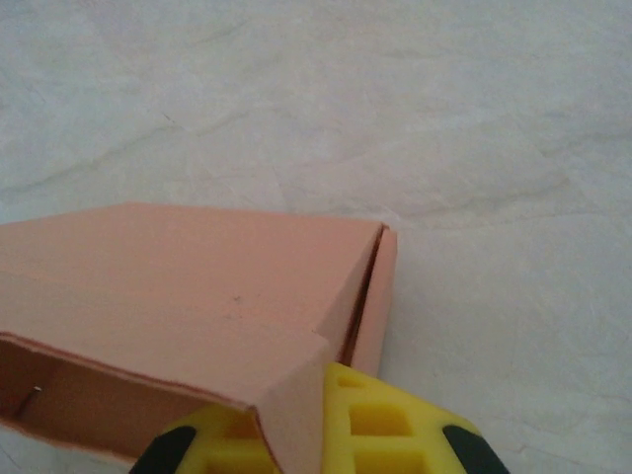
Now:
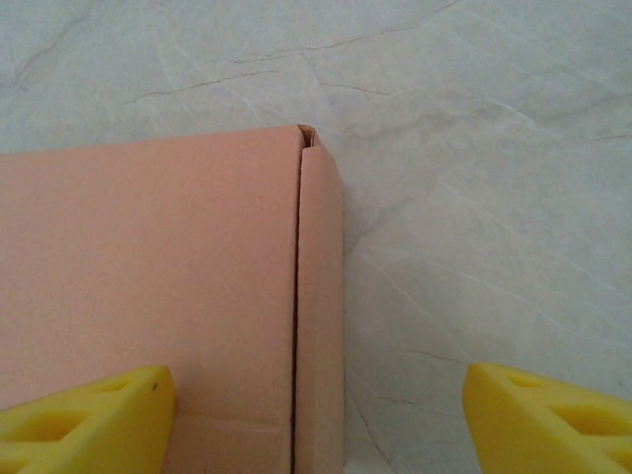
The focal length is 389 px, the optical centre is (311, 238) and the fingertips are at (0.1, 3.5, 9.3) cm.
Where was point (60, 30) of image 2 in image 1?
[132, 141]
